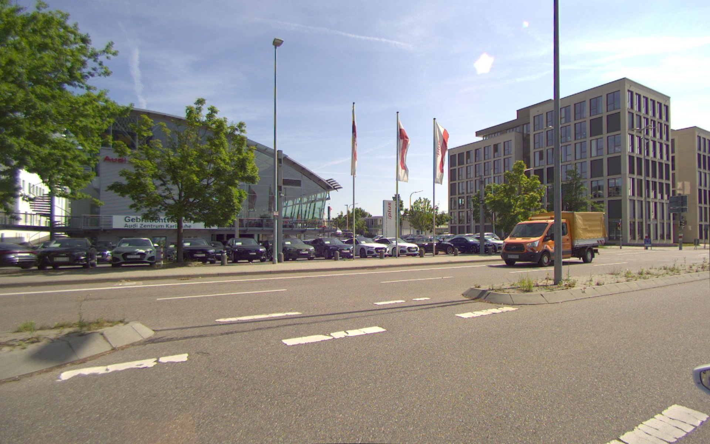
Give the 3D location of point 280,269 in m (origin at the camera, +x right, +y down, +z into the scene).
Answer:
(-3.21, 1.77, 15.03)

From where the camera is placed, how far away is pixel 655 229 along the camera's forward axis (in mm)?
65629

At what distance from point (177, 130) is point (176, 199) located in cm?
367

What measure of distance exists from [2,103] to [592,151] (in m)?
75.4

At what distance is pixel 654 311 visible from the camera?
6516 mm

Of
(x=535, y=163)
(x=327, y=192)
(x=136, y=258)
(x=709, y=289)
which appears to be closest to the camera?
(x=709, y=289)

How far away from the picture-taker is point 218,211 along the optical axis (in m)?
18.0

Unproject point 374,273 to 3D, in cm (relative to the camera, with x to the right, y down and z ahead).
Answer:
(59, 167, 1290)

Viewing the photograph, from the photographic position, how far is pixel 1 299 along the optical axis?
7.89 m

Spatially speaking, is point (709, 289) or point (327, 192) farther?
point (327, 192)

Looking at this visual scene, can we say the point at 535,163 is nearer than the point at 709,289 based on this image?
No

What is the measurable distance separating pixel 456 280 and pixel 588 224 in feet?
40.8

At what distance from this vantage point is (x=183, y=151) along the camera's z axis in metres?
16.1

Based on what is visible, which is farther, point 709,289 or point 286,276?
point 286,276

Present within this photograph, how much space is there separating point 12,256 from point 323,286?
58.4 ft

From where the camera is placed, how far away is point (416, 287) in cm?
908

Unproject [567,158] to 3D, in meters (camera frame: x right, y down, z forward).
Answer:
(39.03, -11.88, 67.73)

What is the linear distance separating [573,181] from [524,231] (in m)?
45.4

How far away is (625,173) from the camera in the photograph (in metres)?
60.2

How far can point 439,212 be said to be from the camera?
57675mm

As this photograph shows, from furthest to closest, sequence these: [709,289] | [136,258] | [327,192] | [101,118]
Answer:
[327,192] > [136,258] > [101,118] > [709,289]

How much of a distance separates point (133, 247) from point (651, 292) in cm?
1912

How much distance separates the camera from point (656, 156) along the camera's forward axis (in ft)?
217
